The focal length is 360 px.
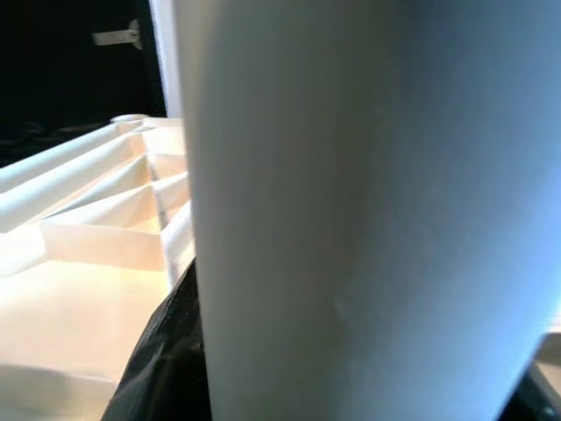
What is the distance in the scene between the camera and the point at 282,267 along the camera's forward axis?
0.205 ft

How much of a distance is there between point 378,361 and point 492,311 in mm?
22

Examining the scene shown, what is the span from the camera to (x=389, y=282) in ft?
0.201

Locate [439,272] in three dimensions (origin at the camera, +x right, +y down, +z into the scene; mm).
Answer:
(27, 11, 60)

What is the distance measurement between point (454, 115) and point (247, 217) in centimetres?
3.6

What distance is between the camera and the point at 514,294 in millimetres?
60

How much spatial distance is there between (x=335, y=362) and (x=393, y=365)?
1.1 centimetres

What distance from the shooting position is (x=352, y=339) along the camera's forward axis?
0.215ft

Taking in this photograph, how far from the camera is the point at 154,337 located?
6.1 cm

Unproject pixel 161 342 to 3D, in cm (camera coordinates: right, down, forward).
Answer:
(-2.1, 2.3, 6.1)

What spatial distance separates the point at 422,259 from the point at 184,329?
0.043m

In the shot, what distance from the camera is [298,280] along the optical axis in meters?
0.063

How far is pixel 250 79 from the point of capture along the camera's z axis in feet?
0.167

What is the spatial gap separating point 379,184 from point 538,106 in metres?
0.024

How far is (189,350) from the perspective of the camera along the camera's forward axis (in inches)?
2.46

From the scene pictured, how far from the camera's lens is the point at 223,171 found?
0.196ft

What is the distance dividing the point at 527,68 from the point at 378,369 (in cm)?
5.5

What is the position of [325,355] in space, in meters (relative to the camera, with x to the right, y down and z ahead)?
(0.008, 0.028, 0.067)
